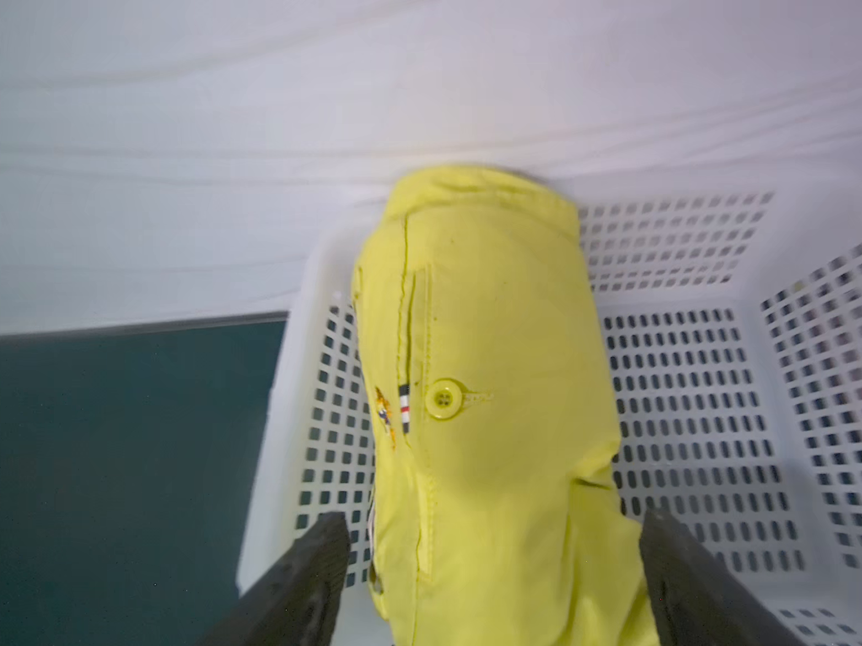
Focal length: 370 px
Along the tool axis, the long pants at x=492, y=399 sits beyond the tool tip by 65 millimeters.
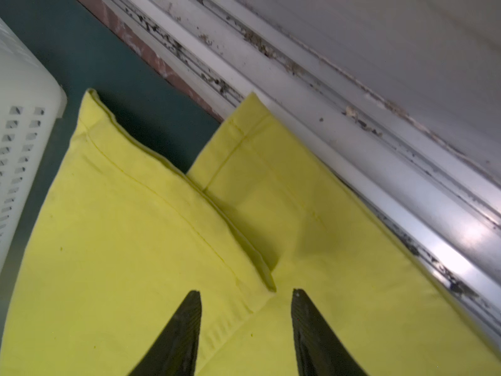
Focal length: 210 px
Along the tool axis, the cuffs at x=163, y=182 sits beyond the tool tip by 57 millimeters.
